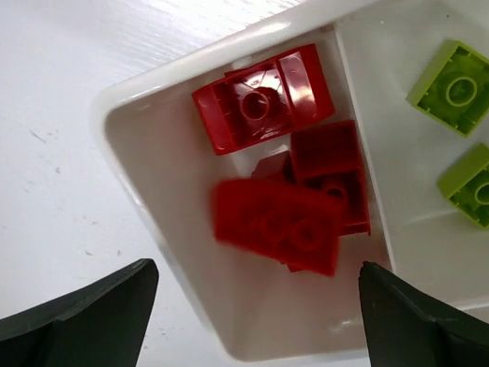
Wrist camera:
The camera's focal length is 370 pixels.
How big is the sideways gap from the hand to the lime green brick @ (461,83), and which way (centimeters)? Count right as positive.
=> 9.6
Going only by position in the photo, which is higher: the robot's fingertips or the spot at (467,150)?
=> the spot at (467,150)
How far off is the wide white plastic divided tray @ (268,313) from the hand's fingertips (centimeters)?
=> 6.2
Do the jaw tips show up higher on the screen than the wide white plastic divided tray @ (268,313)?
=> yes
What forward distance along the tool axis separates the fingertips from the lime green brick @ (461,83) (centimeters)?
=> 8.0
